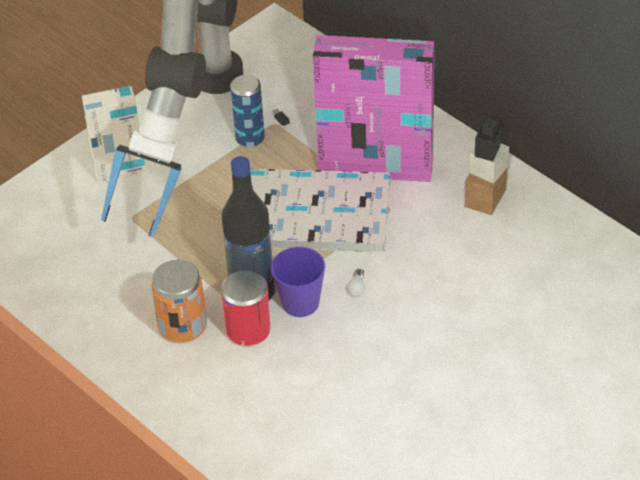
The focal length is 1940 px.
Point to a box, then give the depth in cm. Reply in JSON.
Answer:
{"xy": [112, 130], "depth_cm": 333.0}

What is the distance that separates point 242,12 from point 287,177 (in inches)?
53.08

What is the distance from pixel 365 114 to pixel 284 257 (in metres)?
0.298

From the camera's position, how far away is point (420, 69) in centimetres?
319.1

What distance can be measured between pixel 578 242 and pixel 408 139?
338mm

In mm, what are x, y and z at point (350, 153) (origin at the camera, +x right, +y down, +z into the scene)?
(53, -150, 3356)

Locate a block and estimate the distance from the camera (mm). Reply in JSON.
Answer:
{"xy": [484, 193], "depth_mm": 3294}

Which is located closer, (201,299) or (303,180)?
(201,299)

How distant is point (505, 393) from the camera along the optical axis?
3065 mm

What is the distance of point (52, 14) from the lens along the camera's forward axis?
15.308 ft

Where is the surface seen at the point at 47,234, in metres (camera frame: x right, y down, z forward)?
(-0.470, -0.009, 3.334)

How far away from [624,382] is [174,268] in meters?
0.740

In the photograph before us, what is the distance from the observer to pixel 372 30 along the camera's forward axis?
3.687 m

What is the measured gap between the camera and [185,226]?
131.28 inches

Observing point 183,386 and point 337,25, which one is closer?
point 183,386

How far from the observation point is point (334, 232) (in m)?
3.284

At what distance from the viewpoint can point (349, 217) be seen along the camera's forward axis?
3307mm

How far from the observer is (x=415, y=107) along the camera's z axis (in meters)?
3.256
